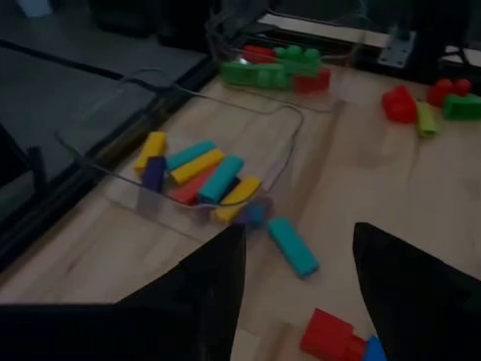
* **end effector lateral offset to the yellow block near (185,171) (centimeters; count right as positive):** -12.8
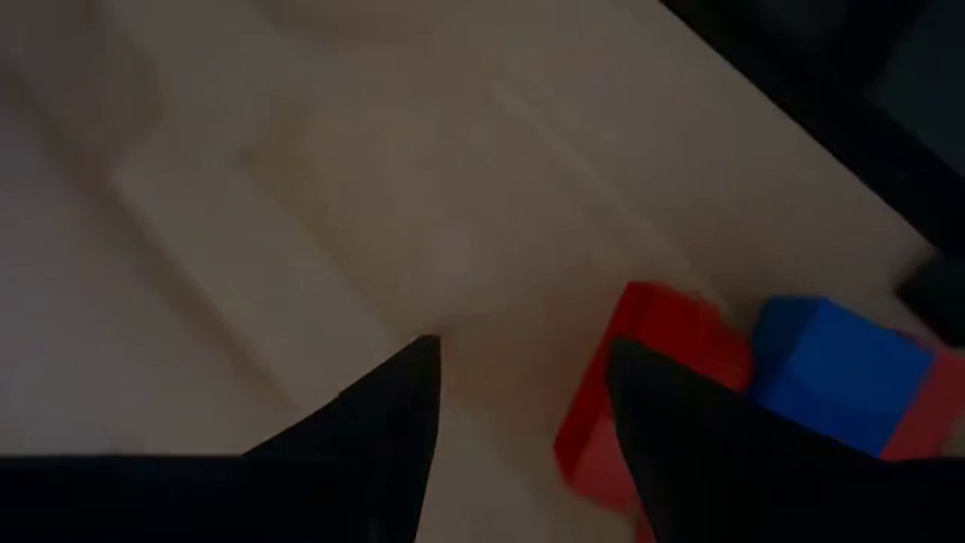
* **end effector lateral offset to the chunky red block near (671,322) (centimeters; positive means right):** 4.2
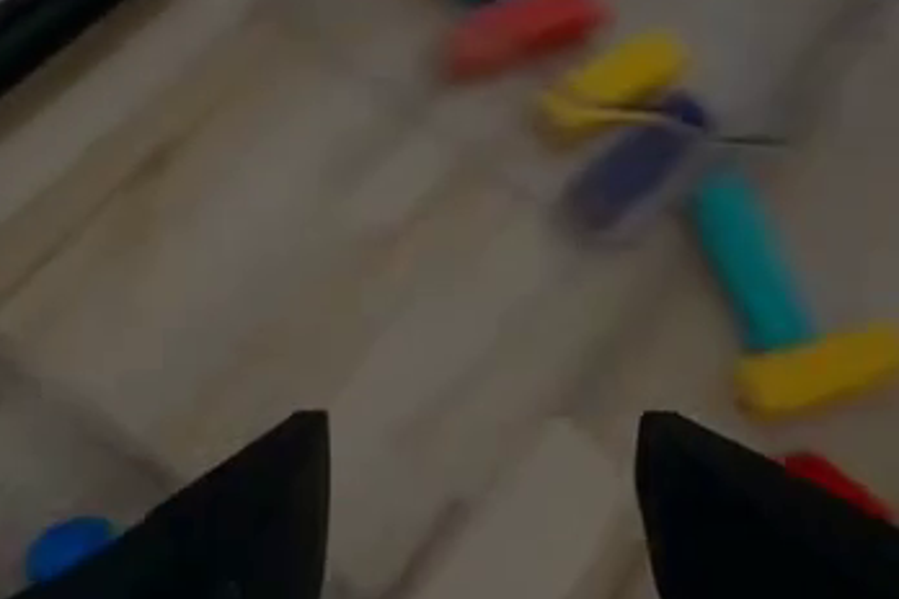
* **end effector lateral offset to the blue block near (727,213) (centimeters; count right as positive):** 11.9
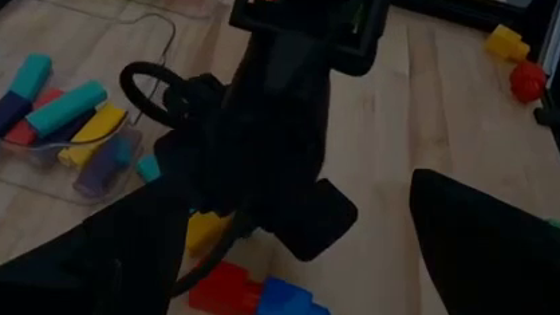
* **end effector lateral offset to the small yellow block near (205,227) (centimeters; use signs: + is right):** -6.4
